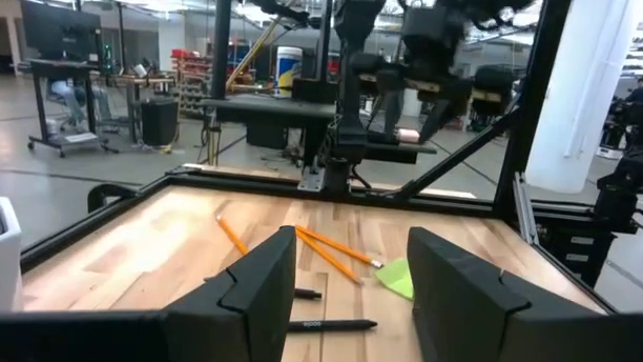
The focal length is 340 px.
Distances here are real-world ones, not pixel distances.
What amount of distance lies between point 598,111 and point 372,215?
10.517 feet

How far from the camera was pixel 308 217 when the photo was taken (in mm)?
654

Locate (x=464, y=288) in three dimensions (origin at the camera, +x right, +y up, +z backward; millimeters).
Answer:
(30, -23, -71)

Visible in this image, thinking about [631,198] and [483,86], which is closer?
[483,86]

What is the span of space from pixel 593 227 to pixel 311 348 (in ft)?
2.228

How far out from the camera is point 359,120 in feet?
2.131

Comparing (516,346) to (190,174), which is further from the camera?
(190,174)

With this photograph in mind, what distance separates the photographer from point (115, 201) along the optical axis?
1.930 ft

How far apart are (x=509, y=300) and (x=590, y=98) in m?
3.675

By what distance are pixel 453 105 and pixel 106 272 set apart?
478 mm

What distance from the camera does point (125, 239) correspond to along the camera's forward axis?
0.520m

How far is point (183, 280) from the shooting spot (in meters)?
0.436

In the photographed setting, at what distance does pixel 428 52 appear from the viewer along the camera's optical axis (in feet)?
1.288

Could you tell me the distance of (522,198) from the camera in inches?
26.20

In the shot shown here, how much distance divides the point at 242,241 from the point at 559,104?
3396mm

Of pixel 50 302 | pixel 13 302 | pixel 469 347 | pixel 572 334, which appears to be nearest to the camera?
pixel 572 334

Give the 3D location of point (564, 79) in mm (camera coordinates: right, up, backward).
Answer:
(2114, 883, -2927)

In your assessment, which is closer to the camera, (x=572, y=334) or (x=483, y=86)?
(x=572, y=334)

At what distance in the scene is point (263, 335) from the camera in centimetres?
6.8

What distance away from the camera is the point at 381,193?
0.755 metres

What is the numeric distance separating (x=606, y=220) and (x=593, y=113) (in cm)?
287.5

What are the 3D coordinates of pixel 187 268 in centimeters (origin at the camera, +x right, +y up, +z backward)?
(-18.4, -12.0, -46.4)

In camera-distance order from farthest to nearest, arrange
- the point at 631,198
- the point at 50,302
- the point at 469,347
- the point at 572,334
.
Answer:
the point at 631,198 → the point at 50,302 → the point at 469,347 → the point at 572,334
